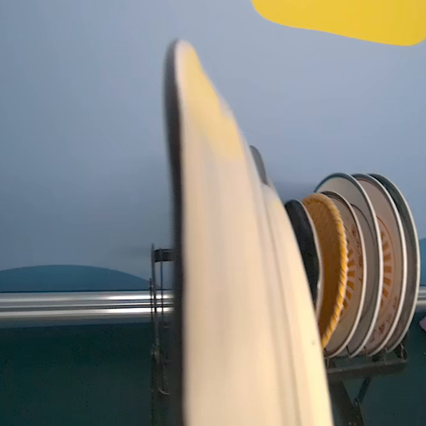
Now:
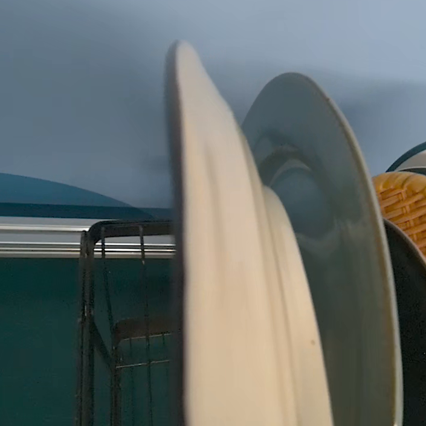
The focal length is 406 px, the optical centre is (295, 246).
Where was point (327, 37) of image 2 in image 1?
[273, 160]
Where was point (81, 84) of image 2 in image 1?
[142, 199]
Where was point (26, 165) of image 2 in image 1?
[100, 258]
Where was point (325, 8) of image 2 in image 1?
[269, 146]
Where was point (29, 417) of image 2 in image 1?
out of view
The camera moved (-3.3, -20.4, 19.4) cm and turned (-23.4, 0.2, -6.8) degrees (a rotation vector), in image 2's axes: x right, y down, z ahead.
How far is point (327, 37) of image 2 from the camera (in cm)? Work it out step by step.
In image 1: (273, 160)
Lens distortion: small, but non-square pixels can throw off triangulation
Estimated depth ≈ 32.5 cm
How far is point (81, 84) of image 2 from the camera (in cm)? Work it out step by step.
In image 1: (142, 199)
Lens distortion: small, but non-square pixels can throw off triangulation
Estimated depth ≈ 33.0 cm
